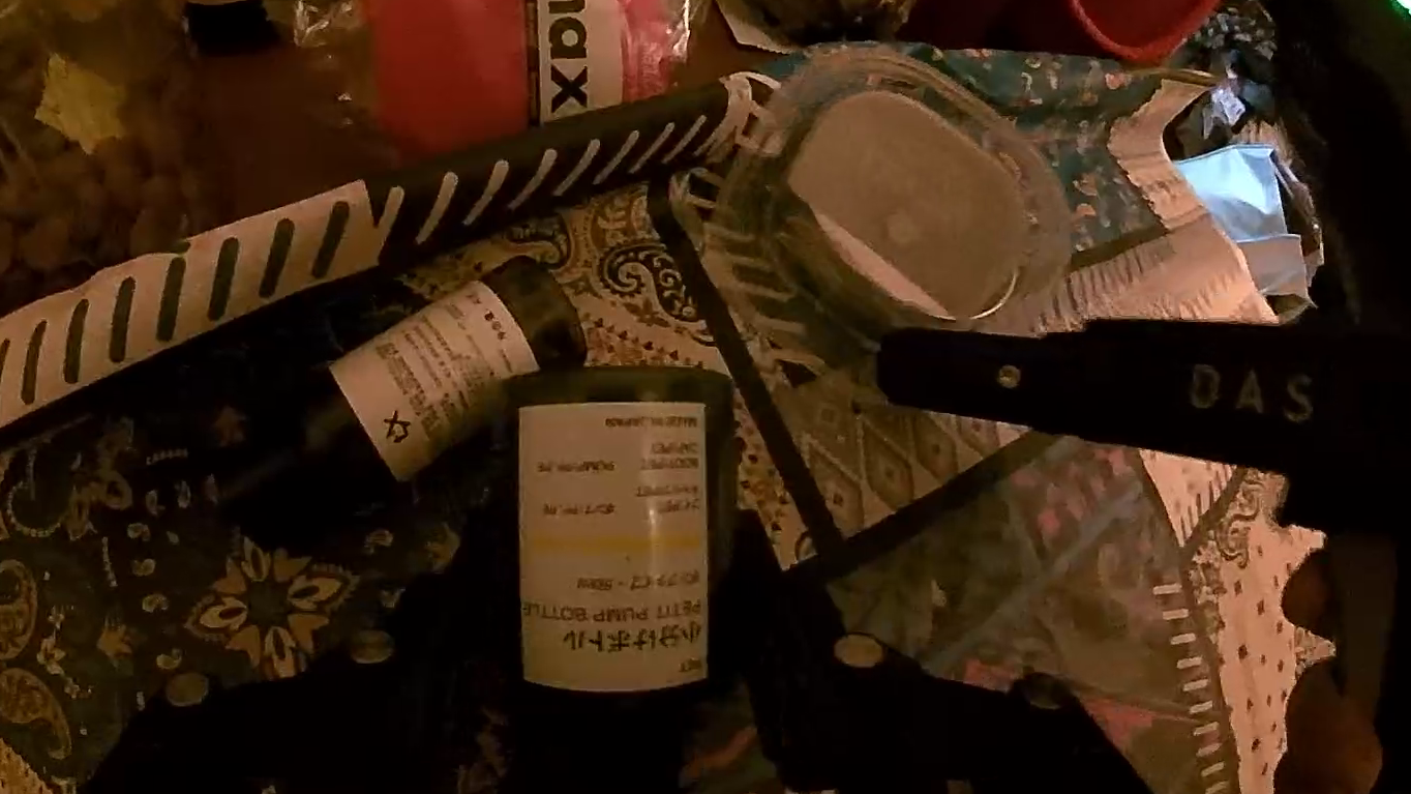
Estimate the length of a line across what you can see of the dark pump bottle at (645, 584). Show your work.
True span ≈ 3.0 cm
Endpoints: (517, 579), (716, 587)
Span in pixels = sqrt((716 - 517)^2 + (587 - 579)^2) = 199 px
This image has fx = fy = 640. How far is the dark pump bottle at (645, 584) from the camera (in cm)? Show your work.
Distance = focal length * true span / span in pixels = 640 * 3.0 / 199 = 9.6 cm
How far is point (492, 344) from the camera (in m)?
0.116
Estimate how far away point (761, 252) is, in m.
0.165
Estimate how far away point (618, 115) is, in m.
0.123
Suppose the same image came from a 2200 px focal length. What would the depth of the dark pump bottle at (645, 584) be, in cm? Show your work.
Distance = focal length * true span / span in pixels = 2200 * 3.0 / 199 = 33.2 cm
